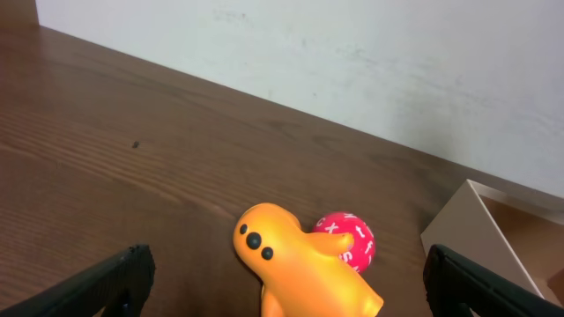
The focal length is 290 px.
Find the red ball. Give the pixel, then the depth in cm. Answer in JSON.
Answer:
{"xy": [362, 248], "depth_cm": 26.7}

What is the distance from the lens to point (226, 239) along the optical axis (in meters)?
0.29

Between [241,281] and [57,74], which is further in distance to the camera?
[57,74]

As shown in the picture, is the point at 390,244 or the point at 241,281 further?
the point at 390,244

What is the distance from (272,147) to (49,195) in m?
0.28

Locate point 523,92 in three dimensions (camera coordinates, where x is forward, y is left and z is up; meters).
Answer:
(0.541, -0.457, 0.127)

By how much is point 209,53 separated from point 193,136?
229 millimetres

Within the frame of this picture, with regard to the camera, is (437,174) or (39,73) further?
(437,174)

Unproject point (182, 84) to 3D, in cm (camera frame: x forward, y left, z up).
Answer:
(54.5, 19.4, 14.4)

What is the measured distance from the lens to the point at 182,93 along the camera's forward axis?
515mm

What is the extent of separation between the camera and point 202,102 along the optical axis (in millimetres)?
509

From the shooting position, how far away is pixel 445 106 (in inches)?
22.50

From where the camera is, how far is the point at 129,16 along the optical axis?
0.54 metres

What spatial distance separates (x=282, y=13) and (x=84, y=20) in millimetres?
392

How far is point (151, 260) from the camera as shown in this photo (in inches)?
3.83

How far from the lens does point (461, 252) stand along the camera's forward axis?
0.30m

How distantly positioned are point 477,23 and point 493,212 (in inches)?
13.31

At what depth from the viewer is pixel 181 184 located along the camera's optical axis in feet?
1.09
